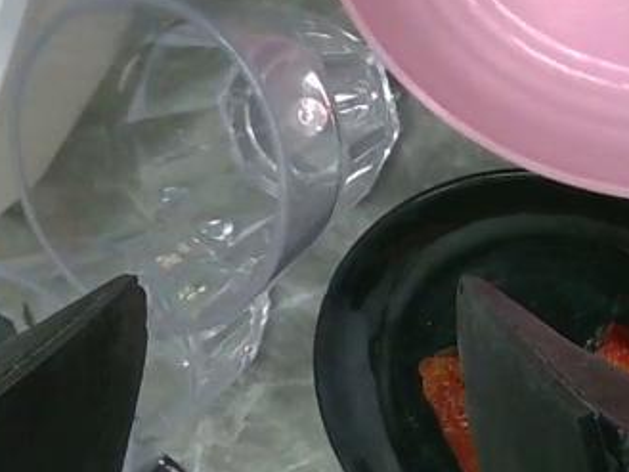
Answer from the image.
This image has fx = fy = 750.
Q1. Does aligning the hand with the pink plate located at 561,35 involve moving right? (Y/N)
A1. Y.

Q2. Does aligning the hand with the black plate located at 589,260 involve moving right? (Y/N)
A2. Y.

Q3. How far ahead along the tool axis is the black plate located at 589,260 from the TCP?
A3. 4.2 centimeters or so.

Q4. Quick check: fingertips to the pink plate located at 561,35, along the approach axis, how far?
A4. 8.7 centimeters along the approach axis.

